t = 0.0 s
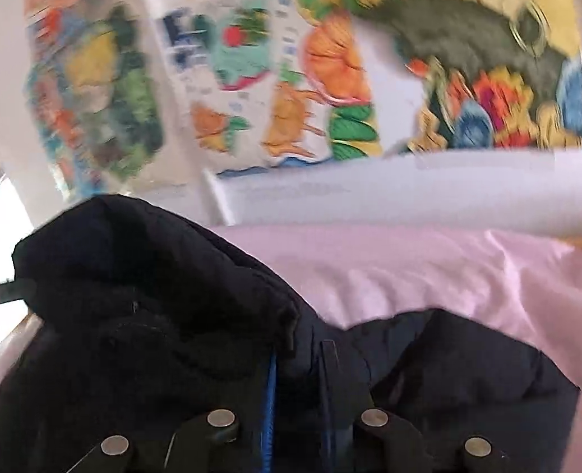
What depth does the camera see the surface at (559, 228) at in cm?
34.5
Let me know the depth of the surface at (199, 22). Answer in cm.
39.4
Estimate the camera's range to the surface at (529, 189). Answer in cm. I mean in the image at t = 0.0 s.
34.4
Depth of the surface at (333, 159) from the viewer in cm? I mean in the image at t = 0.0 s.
43.1
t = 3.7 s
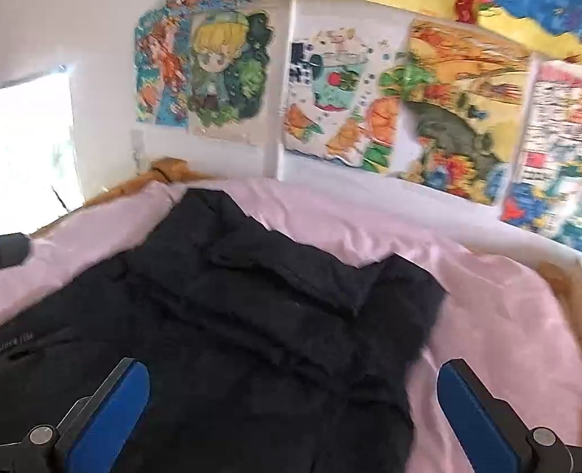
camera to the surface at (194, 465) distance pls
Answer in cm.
27.5
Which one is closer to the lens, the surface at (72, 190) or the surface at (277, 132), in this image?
surface at (277, 132)
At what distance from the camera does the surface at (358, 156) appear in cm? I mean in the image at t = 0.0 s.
41.4
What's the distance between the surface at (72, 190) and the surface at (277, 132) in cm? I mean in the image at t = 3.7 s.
119.9
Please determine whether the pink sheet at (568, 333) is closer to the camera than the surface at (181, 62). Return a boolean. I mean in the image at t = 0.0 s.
true
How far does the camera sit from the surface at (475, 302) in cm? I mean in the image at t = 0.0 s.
27.9
